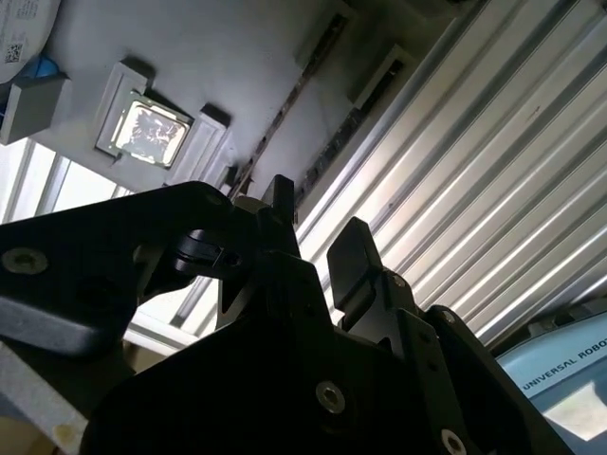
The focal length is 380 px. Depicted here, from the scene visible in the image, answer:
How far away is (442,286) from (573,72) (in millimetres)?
163

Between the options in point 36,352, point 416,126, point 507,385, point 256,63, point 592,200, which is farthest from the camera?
point 592,200

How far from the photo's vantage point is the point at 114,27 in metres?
0.19

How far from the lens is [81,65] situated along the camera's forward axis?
0.20 meters

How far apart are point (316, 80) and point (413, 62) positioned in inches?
2.09

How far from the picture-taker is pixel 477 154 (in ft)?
0.78

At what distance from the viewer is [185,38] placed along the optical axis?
196 millimetres

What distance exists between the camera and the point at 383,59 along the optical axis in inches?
7.99

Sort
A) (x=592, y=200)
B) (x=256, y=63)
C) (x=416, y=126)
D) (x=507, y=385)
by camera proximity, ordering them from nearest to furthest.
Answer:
(x=507, y=385)
(x=256, y=63)
(x=416, y=126)
(x=592, y=200)

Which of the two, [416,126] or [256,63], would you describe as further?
[416,126]

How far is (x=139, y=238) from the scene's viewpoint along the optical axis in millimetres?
82

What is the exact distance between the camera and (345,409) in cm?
6.2

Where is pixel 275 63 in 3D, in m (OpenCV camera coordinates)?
(-0.015, -0.089, 0.202)

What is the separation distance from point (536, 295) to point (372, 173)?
0.575 ft

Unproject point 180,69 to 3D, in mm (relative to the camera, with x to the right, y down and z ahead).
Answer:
(-67, -86, 203)

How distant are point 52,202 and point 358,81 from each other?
214 millimetres

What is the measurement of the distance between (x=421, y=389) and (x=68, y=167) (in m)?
0.25

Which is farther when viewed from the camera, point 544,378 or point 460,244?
point 544,378

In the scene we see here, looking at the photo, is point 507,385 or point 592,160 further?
point 592,160

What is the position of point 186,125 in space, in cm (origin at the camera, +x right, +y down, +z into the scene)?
(-6.7, -5.8, 21.6)

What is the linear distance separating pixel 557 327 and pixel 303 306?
292 millimetres

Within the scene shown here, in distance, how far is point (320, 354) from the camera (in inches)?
2.74

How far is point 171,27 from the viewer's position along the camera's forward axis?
193 mm
